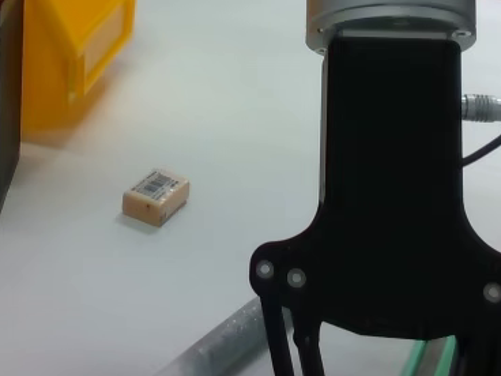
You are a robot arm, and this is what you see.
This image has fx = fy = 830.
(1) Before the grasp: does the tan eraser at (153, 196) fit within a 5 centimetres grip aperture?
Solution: Yes
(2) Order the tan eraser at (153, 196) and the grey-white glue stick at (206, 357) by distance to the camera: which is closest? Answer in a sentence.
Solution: Checking the tan eraser at (153, 196) against the grey-white glue stick at (206, 357), the one with less depth is the grey-white glue stick.
